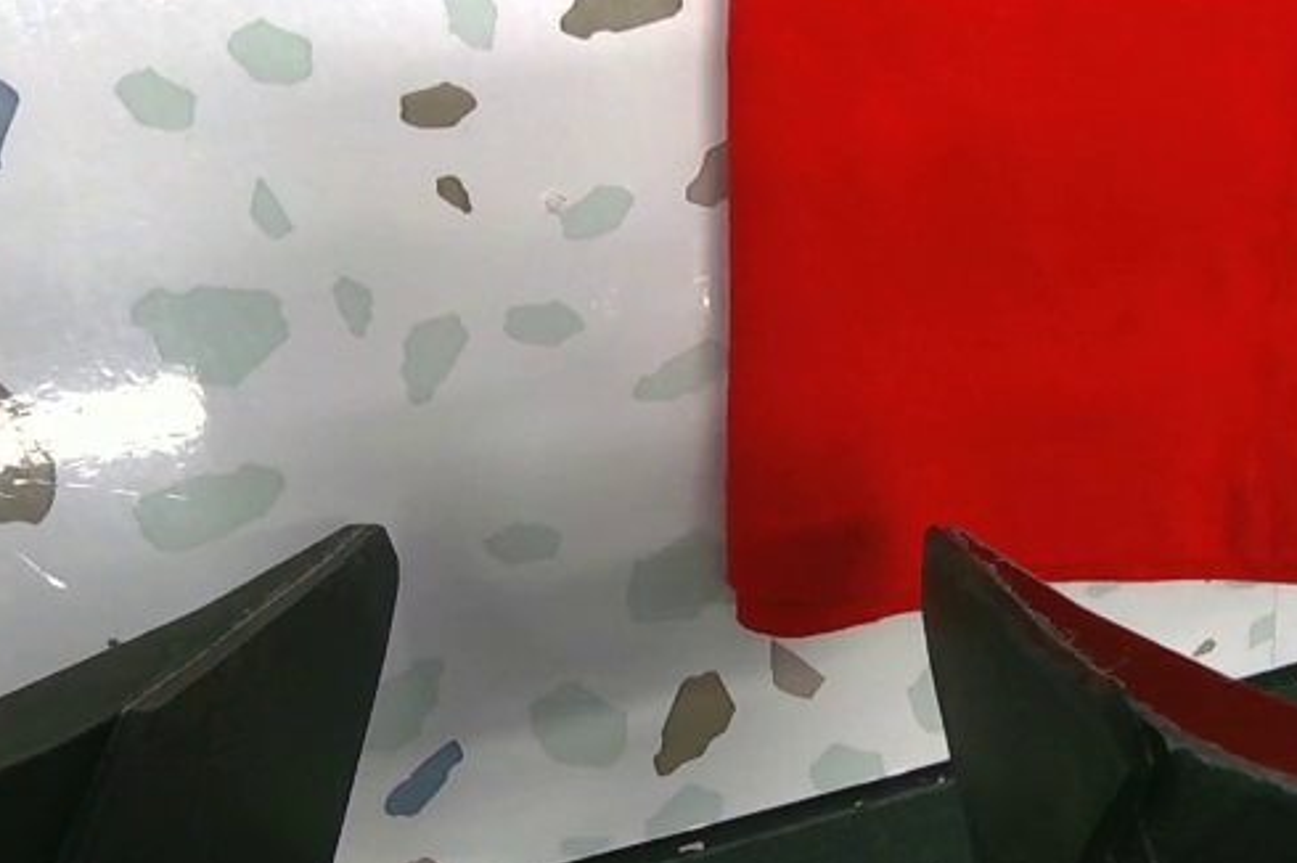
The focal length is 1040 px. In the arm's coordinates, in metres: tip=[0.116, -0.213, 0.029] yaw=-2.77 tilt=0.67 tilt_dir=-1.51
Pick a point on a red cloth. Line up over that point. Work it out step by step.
Red cloth: at (1113, 35)
Where the gripper would land: (629, 507)
Gap right in the image ~ 0.079 m
Gap up in the image ~ 0.076 m
Image right, in the arm's axes = (cos(yaw), sin(yaw)) = (cos(-2.77), sin(-2.77)) = (-0.932, -0.363)
Image up, in the arm's axes = (-sin(yaw), cos(yaw)) = (0.363, -0.932)
Move = gap right * image right + gap up * image up = 0.079 * (-0.932, -0.363) + 0.076 * (0.363, -0.932) = (-0.046, -0.100) m
Target = tip + move = (0.116, -0.213) + (-0.046, -0.100) = (0.070, -0.313) m
Length of the move = sqrt((-0.046)**2 + (-0.100)**2) = 0.110 m
Lined up to begin with (within 0.02 m)? 0.110 >= 0.02, so no
